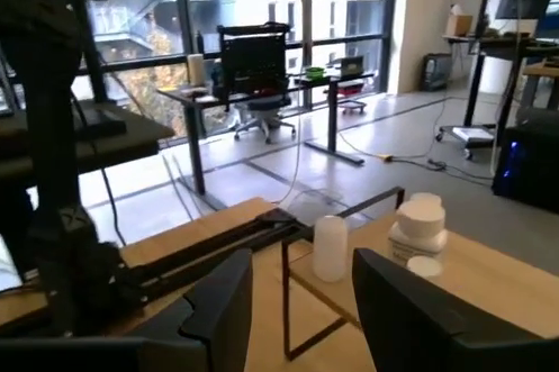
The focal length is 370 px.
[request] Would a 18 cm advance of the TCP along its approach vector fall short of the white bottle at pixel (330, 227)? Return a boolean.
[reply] True
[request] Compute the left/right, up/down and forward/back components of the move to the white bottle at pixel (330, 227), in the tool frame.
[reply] Right by 4.4 cm, down by 9.4 cm and forward by 22.8 cm.
